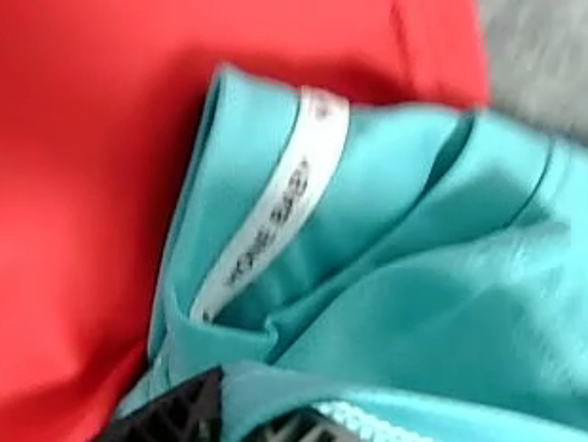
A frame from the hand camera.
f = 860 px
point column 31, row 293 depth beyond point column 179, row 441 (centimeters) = 5.7
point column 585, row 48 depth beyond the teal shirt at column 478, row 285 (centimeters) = 3.0
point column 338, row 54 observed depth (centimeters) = 18.0
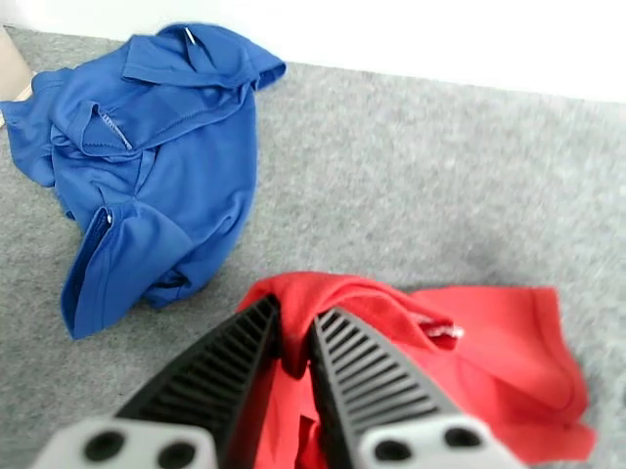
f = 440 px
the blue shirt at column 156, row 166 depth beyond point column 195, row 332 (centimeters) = 6.3
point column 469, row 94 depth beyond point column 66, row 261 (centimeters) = 10.2
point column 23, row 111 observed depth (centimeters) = 41.7
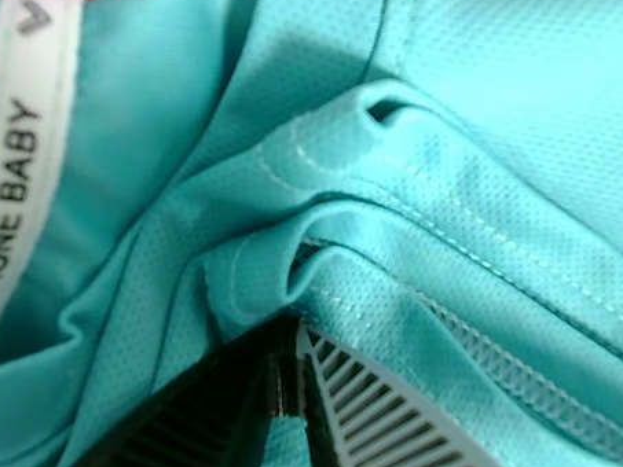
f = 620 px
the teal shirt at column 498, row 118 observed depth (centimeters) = 11.8
